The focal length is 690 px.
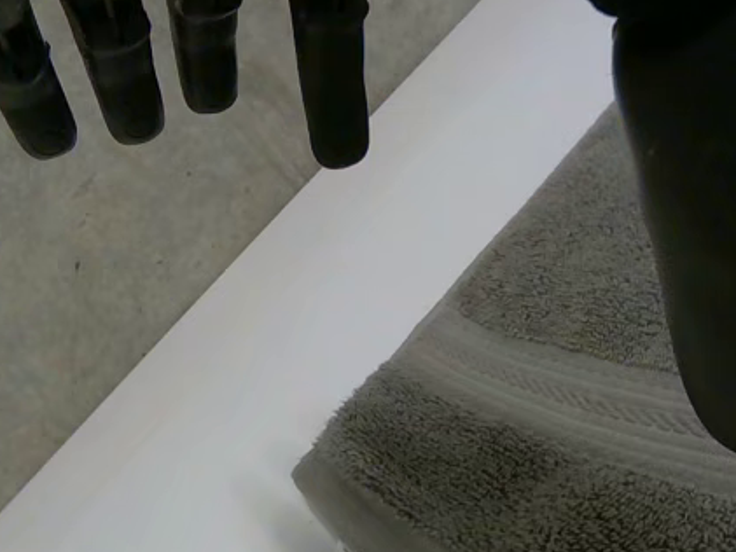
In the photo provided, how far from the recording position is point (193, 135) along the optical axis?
2.073ft

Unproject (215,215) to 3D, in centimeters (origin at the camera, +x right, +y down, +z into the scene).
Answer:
(-14.4, -5.6, 64.8)

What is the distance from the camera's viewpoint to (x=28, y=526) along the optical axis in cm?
50.6

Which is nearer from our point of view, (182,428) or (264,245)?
(182,428)

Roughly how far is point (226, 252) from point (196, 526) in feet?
1.088

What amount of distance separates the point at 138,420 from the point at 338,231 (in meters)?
0.218

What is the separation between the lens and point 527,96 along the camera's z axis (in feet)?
1.767

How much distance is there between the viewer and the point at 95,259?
0.596 m

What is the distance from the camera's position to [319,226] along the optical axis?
0.587 m

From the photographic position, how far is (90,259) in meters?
0.593

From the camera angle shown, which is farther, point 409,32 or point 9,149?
point 409,32

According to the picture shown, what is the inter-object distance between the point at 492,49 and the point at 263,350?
14.08 inches

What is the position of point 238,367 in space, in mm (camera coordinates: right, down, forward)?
(-92, 66, 482)

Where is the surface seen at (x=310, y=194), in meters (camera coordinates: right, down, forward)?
(-0.055, -0.076, 0.659)

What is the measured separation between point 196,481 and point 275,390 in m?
0.073

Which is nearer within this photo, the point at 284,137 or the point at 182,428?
the point at 182,428

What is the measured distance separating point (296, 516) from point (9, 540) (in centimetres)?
32.1

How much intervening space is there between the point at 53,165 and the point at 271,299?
0.731ft

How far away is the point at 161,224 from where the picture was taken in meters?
0.623

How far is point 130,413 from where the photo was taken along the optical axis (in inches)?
21.48

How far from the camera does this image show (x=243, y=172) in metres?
0.659
